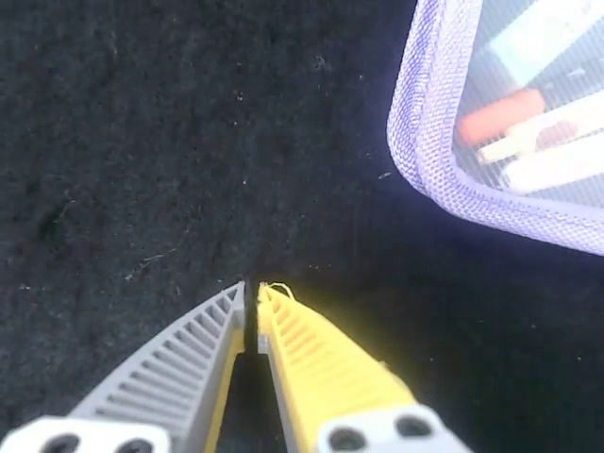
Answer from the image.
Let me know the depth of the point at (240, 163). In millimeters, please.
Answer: 141 mm or so.
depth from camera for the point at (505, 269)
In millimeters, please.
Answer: Maybe 142 mm.
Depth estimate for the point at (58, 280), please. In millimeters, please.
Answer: The camera is 137 mm from the point at (58, 280).
